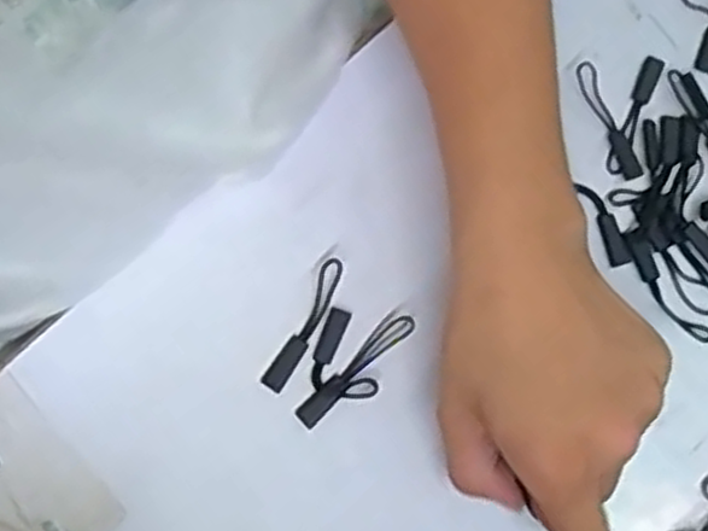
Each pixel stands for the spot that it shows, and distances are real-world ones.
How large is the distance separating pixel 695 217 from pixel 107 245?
0.255 meters

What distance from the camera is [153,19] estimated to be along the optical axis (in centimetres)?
29.4

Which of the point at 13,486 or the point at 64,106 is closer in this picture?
the point at 64,106

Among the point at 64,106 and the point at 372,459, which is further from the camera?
the point at 372,459

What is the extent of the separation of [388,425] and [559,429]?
0.088 m

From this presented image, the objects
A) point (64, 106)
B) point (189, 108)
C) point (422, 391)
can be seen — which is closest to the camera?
point (64, 106)

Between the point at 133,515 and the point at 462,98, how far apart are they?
0.699 ft

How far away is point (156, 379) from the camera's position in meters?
0.383

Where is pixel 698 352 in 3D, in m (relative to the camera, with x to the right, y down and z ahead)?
(0.152, 0.038, 0.370)

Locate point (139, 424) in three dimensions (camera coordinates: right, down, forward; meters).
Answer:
(-0.087, 0.064, 0.380)

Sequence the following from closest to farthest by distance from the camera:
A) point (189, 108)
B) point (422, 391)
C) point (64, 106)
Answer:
point (64, 106), point (189, 108), point (422, 391)

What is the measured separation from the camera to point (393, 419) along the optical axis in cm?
36.8

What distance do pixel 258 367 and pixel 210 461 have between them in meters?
0.042

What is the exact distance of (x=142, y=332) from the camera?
38.7 cm

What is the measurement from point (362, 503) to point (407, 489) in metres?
0.019

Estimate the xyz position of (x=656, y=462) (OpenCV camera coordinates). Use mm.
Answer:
(127, 82, 358)

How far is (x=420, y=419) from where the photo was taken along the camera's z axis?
36.7 centimetres

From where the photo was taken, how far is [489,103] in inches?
12.50

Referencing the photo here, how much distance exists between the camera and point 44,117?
29.3cm

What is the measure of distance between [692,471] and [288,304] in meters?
0.186

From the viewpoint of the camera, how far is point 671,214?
1.236 ft

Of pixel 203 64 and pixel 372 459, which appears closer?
pixel 203 64

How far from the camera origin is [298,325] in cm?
38.3
